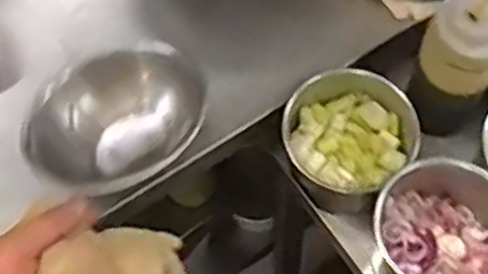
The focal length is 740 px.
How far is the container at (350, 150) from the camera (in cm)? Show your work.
Endpoints: (350, 68), (350, 215)
Physical span: about 13.9 cm
Span in the image = 215 - 68 = 147 px
Distance from the camera = focal length * physical span / span in the image = 740 * 13.9 / 147 = 70.0 cm
